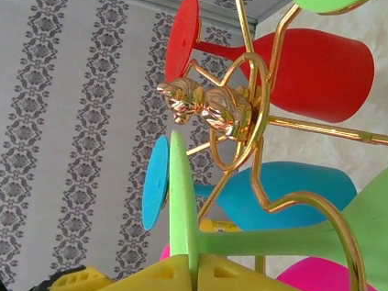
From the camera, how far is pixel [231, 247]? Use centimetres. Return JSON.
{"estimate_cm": 12}
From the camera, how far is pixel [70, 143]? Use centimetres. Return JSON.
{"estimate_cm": 79}
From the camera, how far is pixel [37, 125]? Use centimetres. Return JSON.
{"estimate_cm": 76}
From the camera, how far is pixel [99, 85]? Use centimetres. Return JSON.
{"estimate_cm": 81}
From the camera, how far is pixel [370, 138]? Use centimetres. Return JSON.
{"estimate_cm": 19}
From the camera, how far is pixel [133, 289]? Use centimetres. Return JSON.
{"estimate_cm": 7}
